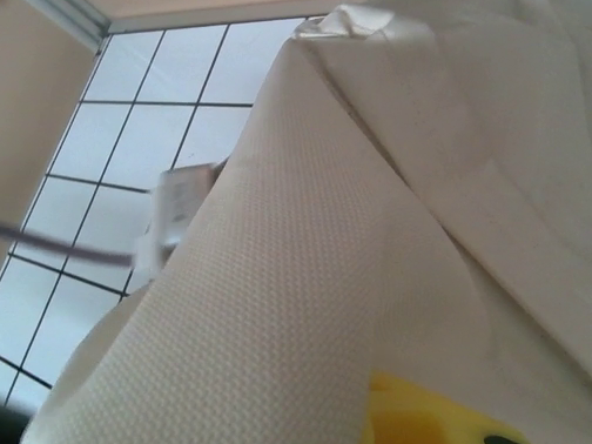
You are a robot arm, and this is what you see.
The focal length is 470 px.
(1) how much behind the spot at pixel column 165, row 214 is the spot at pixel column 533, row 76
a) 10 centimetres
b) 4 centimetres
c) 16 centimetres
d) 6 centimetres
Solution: a
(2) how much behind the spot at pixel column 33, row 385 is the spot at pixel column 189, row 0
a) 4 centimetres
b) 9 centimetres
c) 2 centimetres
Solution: b
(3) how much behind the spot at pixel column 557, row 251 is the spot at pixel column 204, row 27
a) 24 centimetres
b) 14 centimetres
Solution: a
